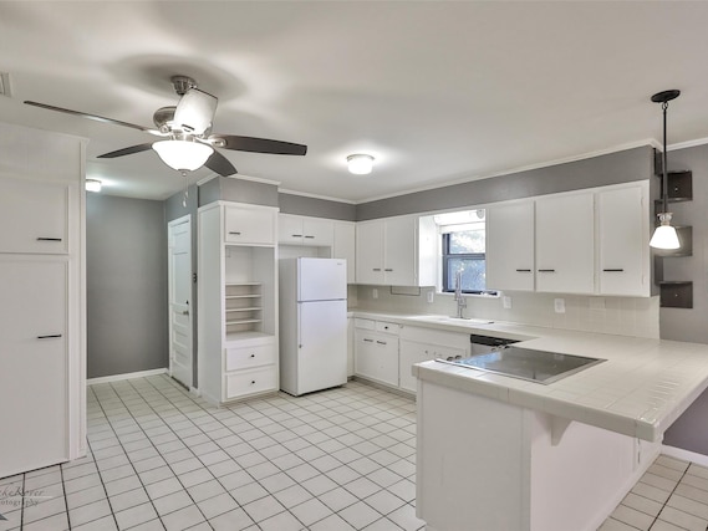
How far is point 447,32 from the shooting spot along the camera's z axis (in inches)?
64.3

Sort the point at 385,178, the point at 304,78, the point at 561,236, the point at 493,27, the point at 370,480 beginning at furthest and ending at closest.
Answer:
the point at 385,178, the point at 561,236, the point at 370,480, the point at 304,78, the point at 493,27

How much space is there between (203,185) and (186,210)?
0.59 metres

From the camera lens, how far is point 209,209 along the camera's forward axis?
414 centimetres

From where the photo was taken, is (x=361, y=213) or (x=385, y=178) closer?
(x=385, y=178)

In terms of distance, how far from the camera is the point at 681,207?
303 centimetres

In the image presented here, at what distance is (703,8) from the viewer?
4.89 feet

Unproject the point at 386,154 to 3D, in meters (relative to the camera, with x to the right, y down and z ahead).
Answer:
(0.28, -0.95, 3.34)

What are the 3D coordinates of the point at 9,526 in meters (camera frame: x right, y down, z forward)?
(-1.91, 1.45, 2.13)

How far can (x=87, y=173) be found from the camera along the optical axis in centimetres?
393

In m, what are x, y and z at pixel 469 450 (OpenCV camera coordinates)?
(0.57, 0.92, 1.95)

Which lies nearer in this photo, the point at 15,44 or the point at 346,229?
the point at 15,44

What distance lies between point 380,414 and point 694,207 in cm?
310

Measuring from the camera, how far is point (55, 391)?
2759 millimetres

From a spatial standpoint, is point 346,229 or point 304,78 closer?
point 304,78

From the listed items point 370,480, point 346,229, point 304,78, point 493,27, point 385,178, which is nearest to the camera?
point 493,27

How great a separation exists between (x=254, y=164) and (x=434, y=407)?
8.89 feet

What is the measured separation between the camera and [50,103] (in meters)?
2.27

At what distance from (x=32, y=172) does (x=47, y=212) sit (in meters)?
0.29

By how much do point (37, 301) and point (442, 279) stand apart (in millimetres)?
3877

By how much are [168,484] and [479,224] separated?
146 inches

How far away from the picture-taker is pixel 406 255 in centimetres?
472

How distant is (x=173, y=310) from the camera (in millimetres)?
5161
